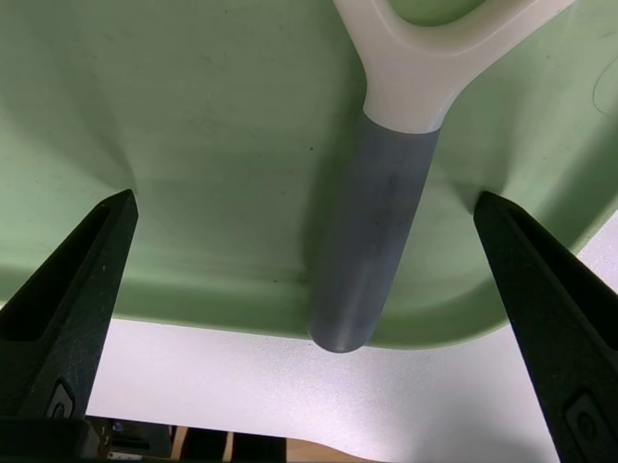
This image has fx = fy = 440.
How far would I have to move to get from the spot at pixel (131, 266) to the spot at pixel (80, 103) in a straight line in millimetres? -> 59
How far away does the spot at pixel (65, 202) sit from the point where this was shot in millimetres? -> 124
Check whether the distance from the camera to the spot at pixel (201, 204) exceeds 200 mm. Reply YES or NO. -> NO
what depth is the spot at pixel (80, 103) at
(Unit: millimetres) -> 103
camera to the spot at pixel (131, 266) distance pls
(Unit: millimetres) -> 144
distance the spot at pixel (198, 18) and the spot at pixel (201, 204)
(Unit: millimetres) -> 51
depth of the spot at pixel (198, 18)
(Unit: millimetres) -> 92
